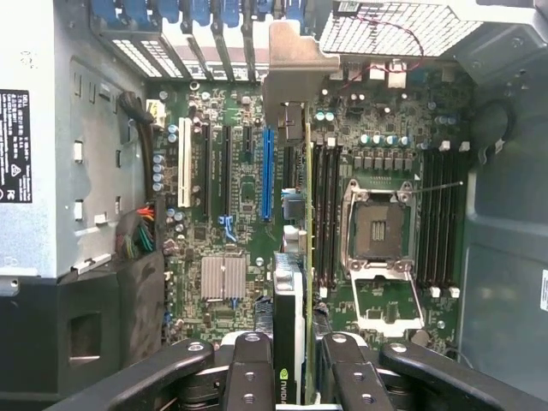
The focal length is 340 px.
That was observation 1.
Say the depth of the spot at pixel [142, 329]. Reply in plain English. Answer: The depth is 269 millimetres.
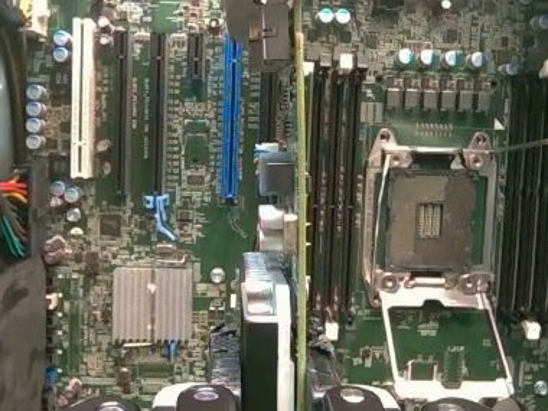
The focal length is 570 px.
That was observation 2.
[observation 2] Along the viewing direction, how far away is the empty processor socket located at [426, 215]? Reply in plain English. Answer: Somewhere near 332 millimetres.
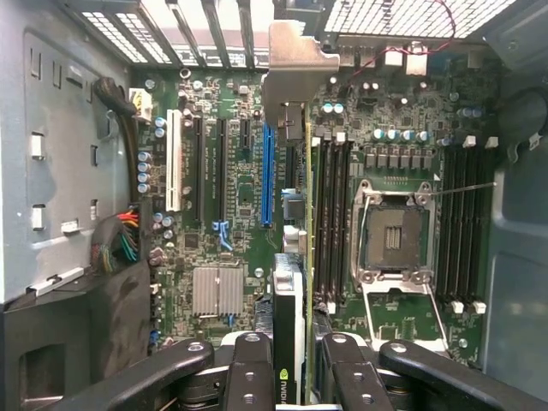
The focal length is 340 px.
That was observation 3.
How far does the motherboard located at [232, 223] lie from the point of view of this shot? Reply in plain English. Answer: About 303 millimetres.
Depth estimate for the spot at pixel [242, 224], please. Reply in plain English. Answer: The spot at pixel [242, 224] sits about 303 millimetres away.
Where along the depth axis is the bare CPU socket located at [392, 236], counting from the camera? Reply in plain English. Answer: About 306 millimetres.
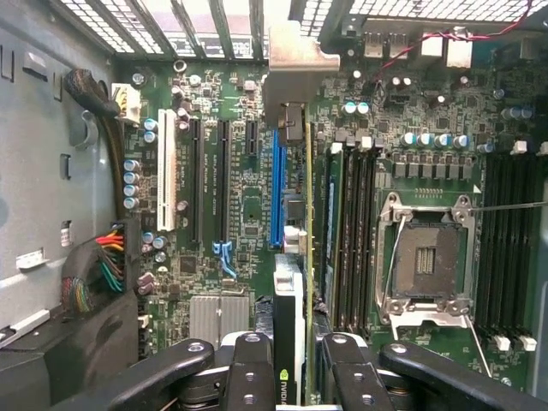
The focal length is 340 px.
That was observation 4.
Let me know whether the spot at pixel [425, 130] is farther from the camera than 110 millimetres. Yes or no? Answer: Yes.
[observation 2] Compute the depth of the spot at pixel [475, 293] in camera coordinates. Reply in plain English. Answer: The camera is 334 millimetres from the spot at pixel [475, 293].
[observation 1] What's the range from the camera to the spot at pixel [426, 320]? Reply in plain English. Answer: The depth is 356 millimetres.
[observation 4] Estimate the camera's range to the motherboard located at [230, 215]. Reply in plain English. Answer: Approximately 255 millimetres.
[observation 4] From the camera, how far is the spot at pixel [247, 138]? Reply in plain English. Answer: Somewhere near 245 millimetres.
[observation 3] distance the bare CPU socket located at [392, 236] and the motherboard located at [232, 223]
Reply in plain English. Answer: 146 millimetres
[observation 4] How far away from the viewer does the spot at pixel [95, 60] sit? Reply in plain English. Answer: 218 millimetres or so.
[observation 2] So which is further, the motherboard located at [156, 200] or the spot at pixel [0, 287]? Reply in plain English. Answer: That's the motherboard located at [156, 200].
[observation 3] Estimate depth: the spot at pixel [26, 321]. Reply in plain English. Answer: Maybe 162 millimetres.
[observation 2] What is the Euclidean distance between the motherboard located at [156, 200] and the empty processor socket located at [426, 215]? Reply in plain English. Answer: I'd say 153 millimetres.
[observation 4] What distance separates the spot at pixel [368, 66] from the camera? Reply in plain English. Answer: Somewhere near 245 millimetres.
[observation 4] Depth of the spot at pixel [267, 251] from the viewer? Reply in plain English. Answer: It's 257 millimetres away.
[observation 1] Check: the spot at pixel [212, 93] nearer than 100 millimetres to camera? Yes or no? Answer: No.
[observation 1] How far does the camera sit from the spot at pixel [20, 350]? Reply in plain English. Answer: About 197 millimetres.
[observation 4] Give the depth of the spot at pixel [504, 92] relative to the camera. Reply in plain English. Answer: The depth is 253 millimetres.
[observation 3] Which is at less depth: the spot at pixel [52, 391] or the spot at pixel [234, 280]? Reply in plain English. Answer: The closer one is the spot at pixel [52, 391].
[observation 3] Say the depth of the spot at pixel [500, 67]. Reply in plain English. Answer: Looks like 297 millimetres.
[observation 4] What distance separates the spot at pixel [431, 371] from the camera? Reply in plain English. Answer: Approximately 92 millimetres.
